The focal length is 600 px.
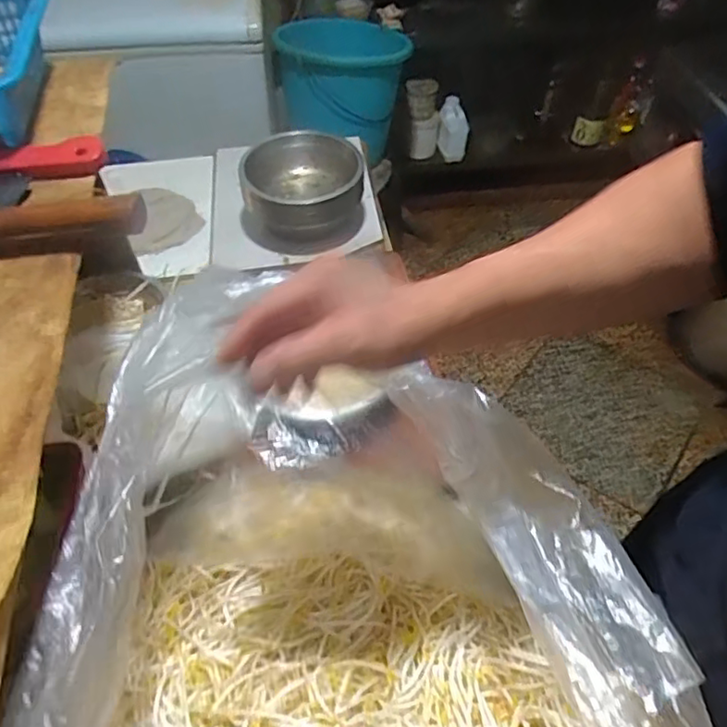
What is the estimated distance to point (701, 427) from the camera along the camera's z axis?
159.9 centimetres

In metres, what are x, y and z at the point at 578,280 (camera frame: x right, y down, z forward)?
(0.143, -0.055, 0.402)

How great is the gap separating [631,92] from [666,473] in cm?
127.7

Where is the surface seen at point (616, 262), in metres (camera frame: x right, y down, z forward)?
(0.169, -0.068, 0.404)

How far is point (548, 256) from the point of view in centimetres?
41.2

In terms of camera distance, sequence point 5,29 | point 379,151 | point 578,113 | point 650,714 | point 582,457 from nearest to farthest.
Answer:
point 650,714 < point 5,29 < point 582,457 < point 379,151 < point 578,113

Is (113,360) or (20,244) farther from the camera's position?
(113,360)

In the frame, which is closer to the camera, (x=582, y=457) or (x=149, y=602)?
(x=149, y=602)

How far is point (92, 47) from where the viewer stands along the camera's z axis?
1.252 meters

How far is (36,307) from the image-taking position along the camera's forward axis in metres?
0.413

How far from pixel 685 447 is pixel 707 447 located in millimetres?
56

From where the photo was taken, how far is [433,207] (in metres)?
2.200

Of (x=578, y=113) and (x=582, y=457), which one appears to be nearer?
(x=582, y=457)

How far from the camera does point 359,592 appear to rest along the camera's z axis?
0.533 meters

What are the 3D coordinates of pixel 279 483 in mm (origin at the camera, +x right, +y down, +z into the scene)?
(-80, 114, 573)

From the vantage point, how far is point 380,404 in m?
0.607

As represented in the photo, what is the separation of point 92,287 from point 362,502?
0.518 metres

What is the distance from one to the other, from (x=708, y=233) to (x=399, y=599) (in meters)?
0.381

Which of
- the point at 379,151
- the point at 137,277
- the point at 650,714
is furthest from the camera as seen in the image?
the point at 379,151

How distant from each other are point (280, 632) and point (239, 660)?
3.9 cm

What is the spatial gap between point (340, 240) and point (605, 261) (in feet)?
2.139

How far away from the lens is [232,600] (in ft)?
1.733

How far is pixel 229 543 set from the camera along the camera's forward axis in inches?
22.11
